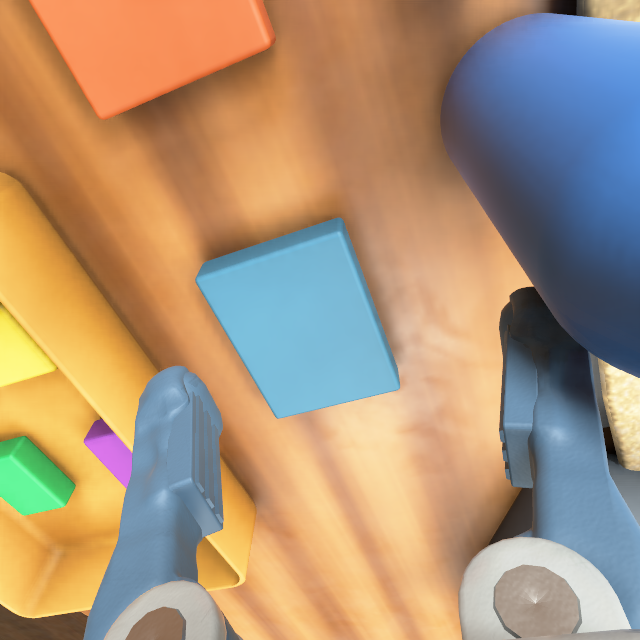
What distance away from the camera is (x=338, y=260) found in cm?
17.6

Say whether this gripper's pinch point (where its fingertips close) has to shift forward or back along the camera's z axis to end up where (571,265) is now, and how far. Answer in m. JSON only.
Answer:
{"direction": "back", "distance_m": 0.051}

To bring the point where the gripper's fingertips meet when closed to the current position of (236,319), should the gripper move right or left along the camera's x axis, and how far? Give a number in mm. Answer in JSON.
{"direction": "left", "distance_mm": 41}

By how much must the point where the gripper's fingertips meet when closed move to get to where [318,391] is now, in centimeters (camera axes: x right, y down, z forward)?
(-0.8, 2.1, 9.0)

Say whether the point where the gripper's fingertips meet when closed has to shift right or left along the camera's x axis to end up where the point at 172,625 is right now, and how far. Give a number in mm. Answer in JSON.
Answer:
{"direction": "left", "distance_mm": 28}

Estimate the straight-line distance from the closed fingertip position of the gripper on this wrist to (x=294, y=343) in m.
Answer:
0.078

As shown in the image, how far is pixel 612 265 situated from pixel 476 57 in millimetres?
97

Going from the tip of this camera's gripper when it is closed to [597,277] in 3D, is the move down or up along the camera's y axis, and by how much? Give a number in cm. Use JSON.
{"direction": "up", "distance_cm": 1.7}

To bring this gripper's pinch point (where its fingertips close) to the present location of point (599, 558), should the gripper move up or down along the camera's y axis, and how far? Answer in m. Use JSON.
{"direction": "down", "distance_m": 0.019}

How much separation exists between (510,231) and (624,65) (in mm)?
31

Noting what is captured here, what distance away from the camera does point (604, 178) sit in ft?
0.215

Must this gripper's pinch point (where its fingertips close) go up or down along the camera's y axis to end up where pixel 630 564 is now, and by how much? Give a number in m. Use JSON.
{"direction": "down", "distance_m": 0.019}

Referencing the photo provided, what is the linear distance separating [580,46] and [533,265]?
45 mm

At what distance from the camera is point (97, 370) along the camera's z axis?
0.186 m

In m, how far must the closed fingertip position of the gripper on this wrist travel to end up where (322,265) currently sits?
0.063

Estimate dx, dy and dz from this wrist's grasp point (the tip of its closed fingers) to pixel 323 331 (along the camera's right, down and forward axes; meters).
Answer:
(-0.006, -0.006, 0.072)

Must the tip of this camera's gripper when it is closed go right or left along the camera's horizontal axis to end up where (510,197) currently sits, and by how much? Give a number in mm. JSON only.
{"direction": "right", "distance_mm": 29}

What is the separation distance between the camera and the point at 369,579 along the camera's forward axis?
1.081 feet

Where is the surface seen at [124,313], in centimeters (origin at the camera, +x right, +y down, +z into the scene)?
(-8.6, -0.3, 21.1)

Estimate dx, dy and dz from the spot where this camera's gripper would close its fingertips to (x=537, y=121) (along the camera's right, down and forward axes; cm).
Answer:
(3.2, -4.6, -3.6)
